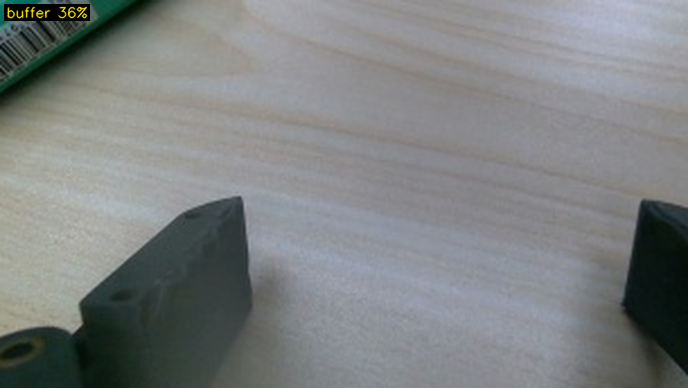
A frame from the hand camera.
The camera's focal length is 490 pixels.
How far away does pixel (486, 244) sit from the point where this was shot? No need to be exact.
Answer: 0.11 meters
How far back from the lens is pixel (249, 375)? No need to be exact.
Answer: 0.10 meters
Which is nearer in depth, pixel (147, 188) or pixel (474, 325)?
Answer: pixel (474, 325)
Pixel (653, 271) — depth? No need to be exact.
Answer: 0.08 meters
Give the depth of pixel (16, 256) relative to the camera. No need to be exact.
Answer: 0.12 meters
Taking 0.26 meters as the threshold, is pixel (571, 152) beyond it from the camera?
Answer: no
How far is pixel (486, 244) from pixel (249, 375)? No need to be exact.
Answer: 0.06 meters
